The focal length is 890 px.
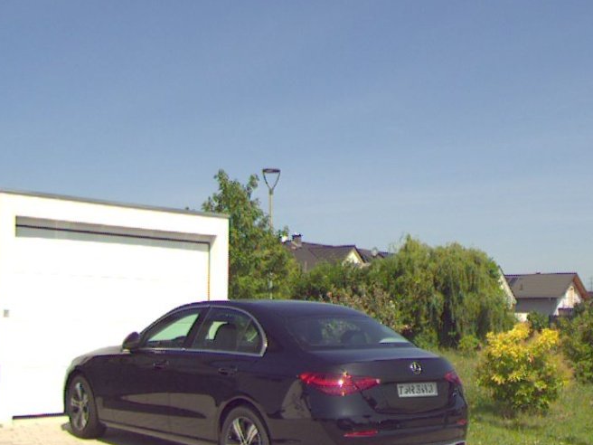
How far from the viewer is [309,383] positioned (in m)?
6.75

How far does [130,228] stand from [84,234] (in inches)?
26.5

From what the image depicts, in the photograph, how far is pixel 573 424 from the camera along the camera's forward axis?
395 inches

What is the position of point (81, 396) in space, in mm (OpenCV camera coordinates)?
(-2193, 1718, 9081)

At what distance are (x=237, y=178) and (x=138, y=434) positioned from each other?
1050cm

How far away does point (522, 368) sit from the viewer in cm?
1141

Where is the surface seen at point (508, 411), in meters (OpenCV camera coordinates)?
(2.77, 2.36, 11.36)

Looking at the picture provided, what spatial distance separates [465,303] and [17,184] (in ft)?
139

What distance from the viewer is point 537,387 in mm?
11705

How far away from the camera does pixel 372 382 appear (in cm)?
666

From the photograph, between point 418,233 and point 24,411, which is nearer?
point 24,411

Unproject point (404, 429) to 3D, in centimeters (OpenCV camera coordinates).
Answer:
(82, 150, 661)

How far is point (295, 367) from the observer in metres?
6.58

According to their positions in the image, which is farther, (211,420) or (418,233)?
(418,233)

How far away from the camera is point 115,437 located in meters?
8.81

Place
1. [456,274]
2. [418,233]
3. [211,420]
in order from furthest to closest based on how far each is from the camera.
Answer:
1. [418,233]
2. [456,274]
3. [211,420]

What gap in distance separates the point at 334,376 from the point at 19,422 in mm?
4489

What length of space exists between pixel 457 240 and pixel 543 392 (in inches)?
1660

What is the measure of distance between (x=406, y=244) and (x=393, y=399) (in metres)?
47.4

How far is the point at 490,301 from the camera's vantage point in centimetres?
4955

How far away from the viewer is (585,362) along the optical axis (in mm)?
18286

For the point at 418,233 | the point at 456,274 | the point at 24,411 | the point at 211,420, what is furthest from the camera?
the point at 418,233
